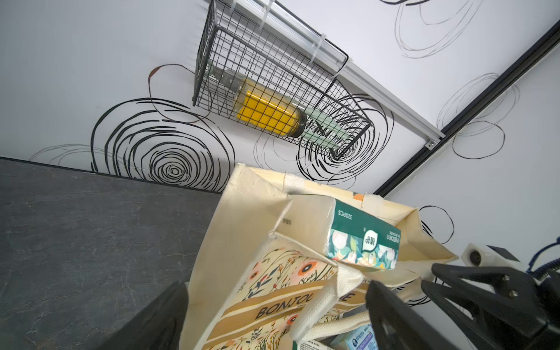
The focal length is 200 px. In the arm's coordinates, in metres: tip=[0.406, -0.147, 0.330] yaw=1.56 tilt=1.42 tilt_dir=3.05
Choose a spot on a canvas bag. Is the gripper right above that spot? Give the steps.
Canvas bag: pixel (228, 321)
Going straight down, the gripper lands: below the picture
Offset right in the picture ≈ 0.036 m
Offset up in the picture ≈ 0.046 m
Picture right, in the arm's axes = (cos(yaw), sin(yaw)) = (cos(1.56), sin(1.56)) = (0.011, 1.000)
Picture up, in the arm's axes = (-sin(yaw), cos(yaw)) = (-1.000, 0.011)
Move = offset right × picture right + offset up × picture up = 0.036 × (0.011, 1.000) + 0.046 × (-1.000, 0.011) = (-0.046, 0.037) m
Target = tip + move = (0.406, -0.147) + (-0.046, 0.037) = (0.360, -0.110) m
Distance to move = √((-0.046)² + 0.037²) = 0.059 m
Lined up (within 0.02 m)? 0.059 ≥ 0.02, so no
